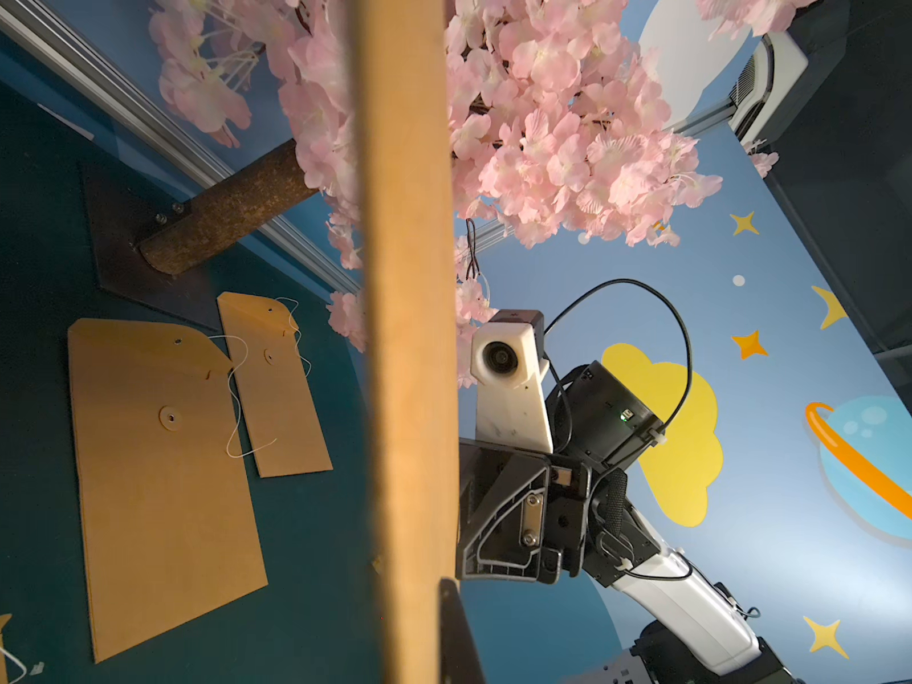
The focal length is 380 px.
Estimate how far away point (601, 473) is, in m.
0.28
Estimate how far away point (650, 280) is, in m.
0.79
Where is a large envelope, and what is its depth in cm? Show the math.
Position in the image: (174, 559)
Edge pixels: (79, 491), (246, 475)
Span in pixels = √((246 − 79)² + (491 − 475)²) = 168 px
Physical span ≈ 15.4 cm
Distance from the camera = focal length × physical span ÷ span in pixels = 380 × 15.4 ÷ 168 = 34.8 cm
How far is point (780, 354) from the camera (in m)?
0.72
